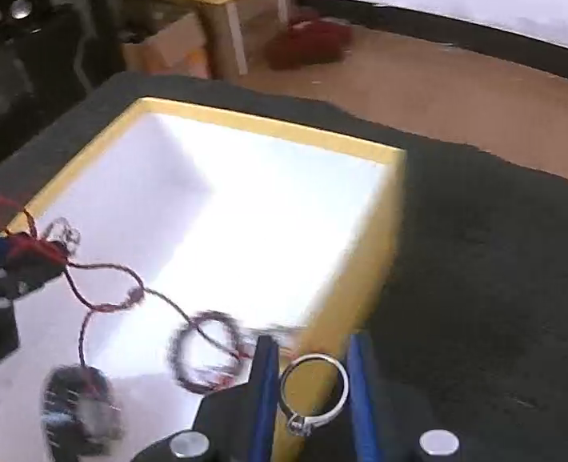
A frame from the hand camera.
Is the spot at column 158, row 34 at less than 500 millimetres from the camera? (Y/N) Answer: N.
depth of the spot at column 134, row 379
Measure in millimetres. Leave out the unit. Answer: 354
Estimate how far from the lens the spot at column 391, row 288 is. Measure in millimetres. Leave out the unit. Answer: 389
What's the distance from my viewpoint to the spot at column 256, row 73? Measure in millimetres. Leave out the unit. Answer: 1519
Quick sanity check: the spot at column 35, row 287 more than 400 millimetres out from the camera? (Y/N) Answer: N.
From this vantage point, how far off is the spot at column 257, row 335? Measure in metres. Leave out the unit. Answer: 0.369
